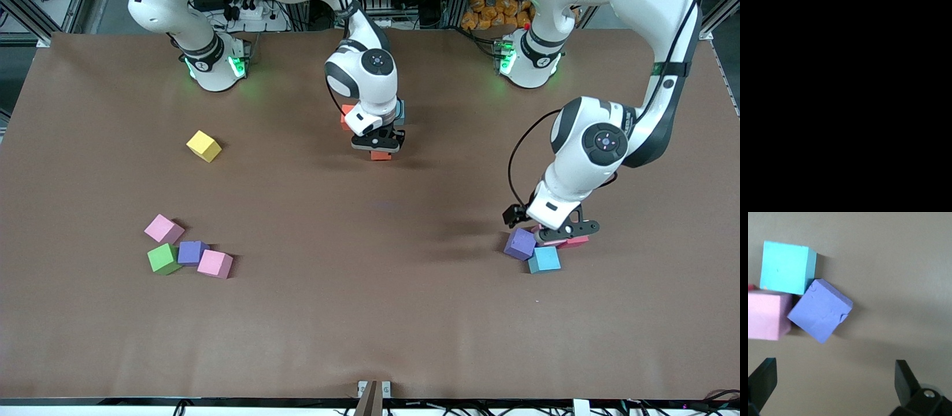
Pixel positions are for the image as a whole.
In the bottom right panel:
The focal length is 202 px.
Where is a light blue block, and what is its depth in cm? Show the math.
Pixel: (787, 267)
Opposite edges: (784, 291), (791, 244)
Span in the image = √((791 - 784)² + (291 - 244)²) = 48 px
Physical span ≈ 6.1 cm
Distance from the camera = focal length × physical span / span in the image = 202 × 6.1 / 48 = 25.7 cm
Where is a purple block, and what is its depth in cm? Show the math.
Pixel: (820, 310)
Opposite edges: (802, 296), (839, 324)
Span in the image = √((839 - 802)² + (324 - 296)²) = 46 px
Physical span ≈ 6.0 cm
Distance from the camera = focal length × physical span / span in the image = 202 × 6.0 / 46 = 26.3 cm
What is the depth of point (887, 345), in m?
0.32
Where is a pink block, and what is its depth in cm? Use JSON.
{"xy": [759, 315], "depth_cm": 26.3}
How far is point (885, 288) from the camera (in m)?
0.31
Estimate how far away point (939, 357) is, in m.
0.32
